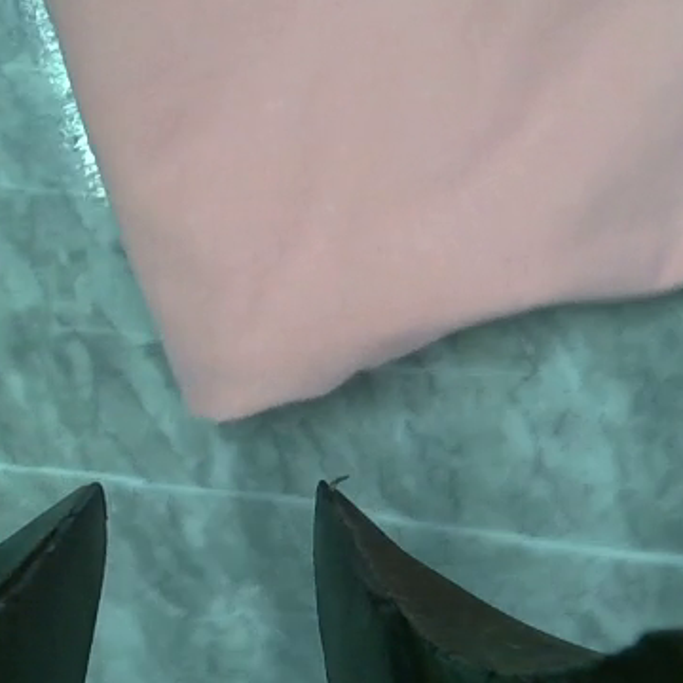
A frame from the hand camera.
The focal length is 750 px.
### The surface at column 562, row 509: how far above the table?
0 mm

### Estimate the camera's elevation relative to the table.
191 mm

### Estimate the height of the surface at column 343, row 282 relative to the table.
19 mm

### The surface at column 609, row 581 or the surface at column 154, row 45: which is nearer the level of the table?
the surface at column 609, row 581

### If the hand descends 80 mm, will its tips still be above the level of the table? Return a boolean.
false

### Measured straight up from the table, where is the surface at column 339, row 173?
18 mm

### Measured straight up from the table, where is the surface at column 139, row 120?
25 mm

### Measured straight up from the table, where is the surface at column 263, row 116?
19 mm

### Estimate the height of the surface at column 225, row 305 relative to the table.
22 mm

